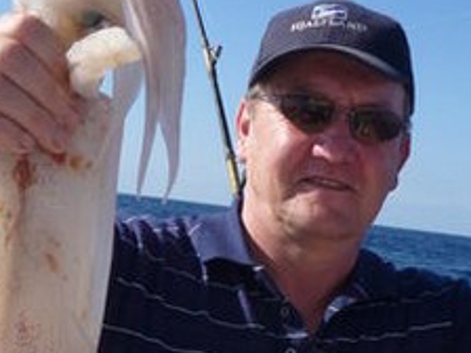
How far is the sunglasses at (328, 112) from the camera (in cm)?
111.3
